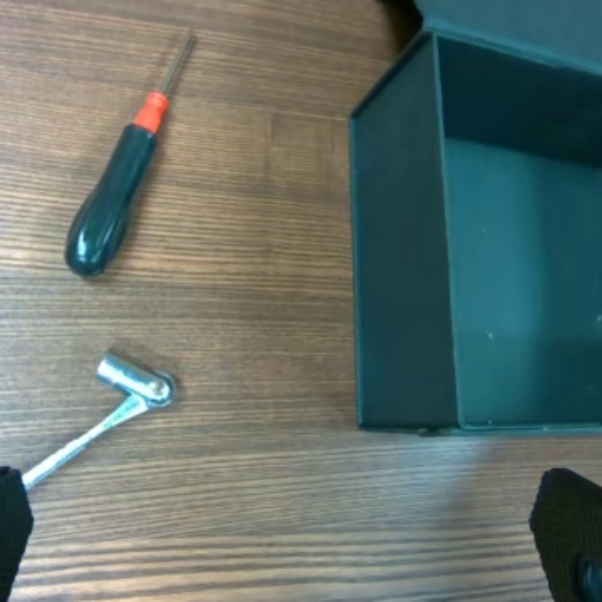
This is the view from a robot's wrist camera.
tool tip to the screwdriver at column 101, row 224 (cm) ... 17.7
